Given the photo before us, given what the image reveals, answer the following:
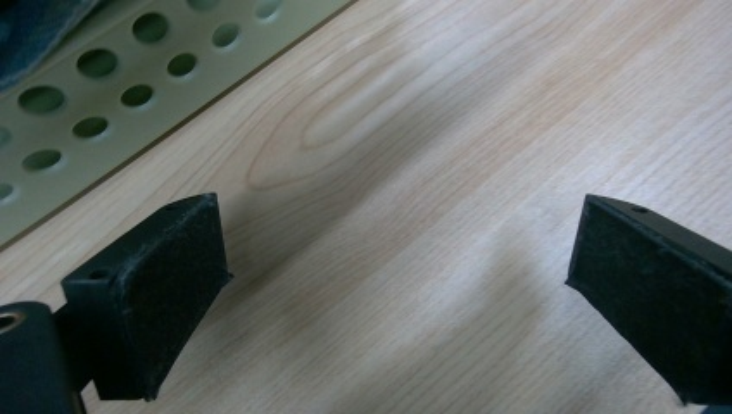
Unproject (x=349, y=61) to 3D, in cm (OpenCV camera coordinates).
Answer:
(-0.6, -5.1, 13.0)

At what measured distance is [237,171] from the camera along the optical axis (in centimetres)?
12.2

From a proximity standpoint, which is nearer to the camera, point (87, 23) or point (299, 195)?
point (87, 23)

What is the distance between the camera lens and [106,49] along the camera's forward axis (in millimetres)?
88

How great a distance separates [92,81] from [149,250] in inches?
2.15

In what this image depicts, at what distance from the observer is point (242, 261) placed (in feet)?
0.378

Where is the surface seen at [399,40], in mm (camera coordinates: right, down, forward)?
(12, -59, 131)

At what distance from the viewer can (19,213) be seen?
0.110 meters

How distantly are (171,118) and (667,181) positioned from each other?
0.512ft

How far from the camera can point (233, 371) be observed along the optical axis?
0.353 feet

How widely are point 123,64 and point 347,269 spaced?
0.080 meters

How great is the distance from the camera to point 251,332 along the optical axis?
0.361 ft

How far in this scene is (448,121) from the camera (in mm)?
123

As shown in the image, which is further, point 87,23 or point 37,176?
point 37,176

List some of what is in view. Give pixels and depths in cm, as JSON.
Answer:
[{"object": "basket wall", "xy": [95, 111], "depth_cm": 9.9}]

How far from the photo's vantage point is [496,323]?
0.107m

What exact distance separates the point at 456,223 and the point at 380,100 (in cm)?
4.8

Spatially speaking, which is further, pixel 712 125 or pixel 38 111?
pixel 712 125
